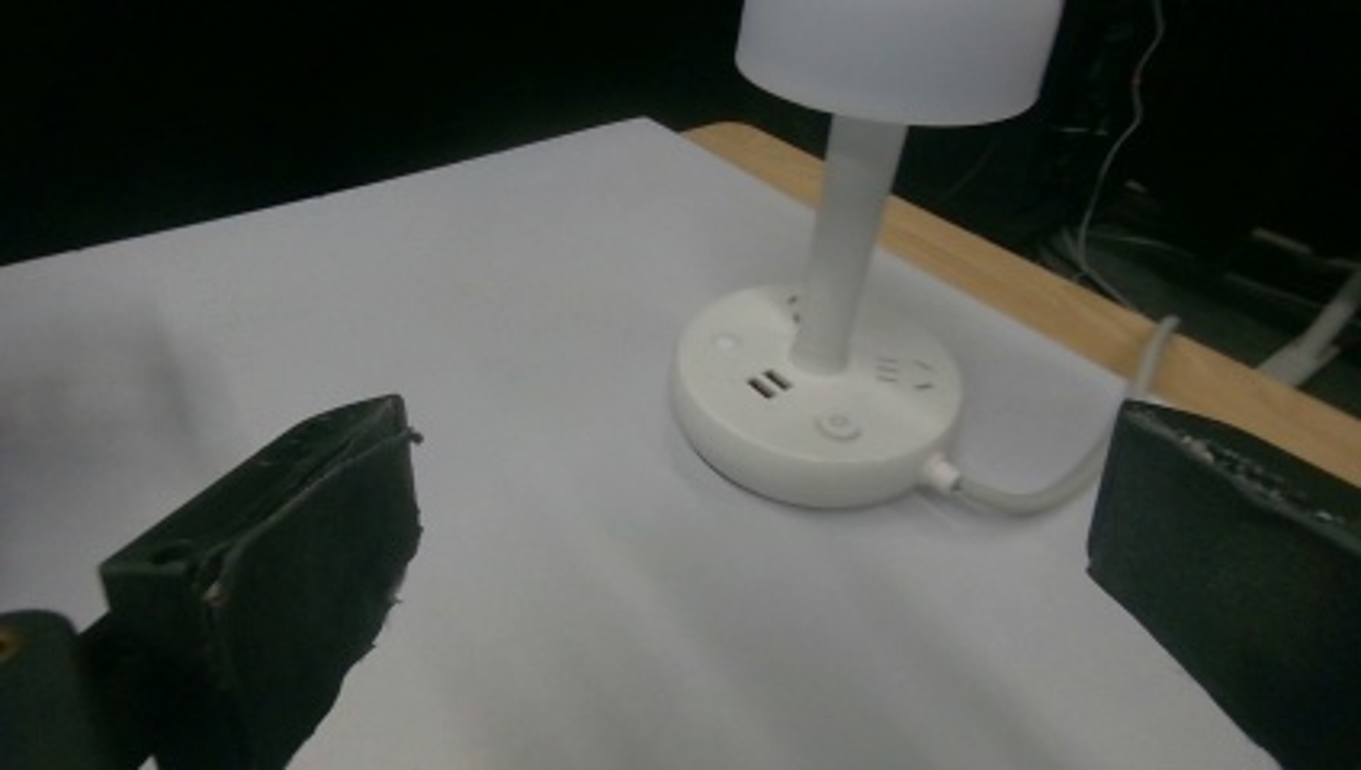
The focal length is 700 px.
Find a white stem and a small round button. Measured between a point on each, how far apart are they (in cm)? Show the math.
White stem: at (868, 142), depth ≈ 21.3 cm
Small round button: at (839, 425), depth ≈ 25.2 cm
Offset in the image plane ≈ 8.9 cm
Depth offset = 25.2 - 21.3 = 3.9 cm
Straight-line distance = √(offset in the image plane² + depth offset²) = √(8.9² + 3.9²) = 9.7 cm
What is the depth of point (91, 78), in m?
0.380
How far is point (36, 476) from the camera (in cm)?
26.0
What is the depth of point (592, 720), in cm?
20.1
